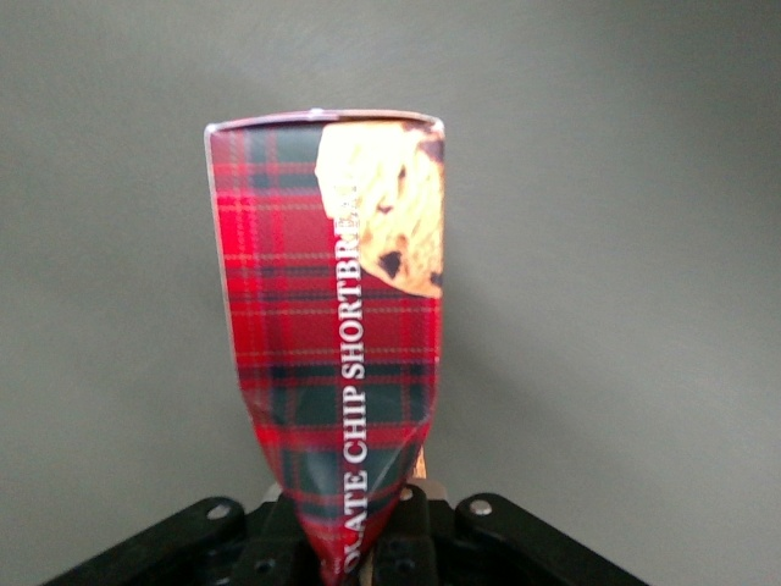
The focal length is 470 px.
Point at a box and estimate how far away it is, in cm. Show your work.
Pixel: (336, 368)
Edges: (321, 110), (369, 547)
Apparent size = √((369 - 321)² + (547 - 110)²) = 440 px
True size ≈ 7.7 cm
Depth = focal length · true size / apparent size = 470 · 7.7 / 440 = 8.2 cm
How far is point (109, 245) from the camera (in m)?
0.235
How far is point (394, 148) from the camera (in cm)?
7.4
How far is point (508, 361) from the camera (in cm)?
24.7
